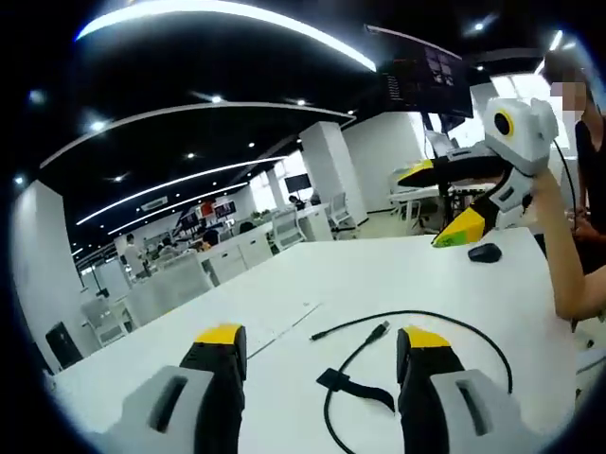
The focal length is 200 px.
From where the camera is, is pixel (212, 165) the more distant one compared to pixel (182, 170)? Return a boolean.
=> True
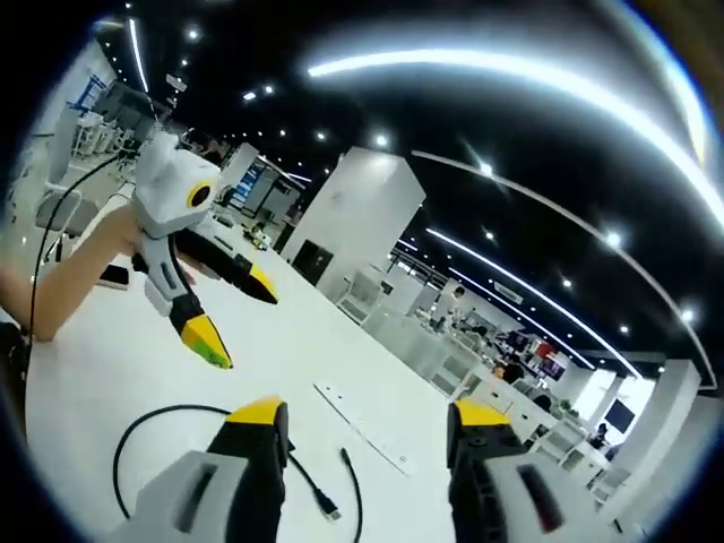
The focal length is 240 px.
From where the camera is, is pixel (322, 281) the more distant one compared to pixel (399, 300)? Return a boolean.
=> True
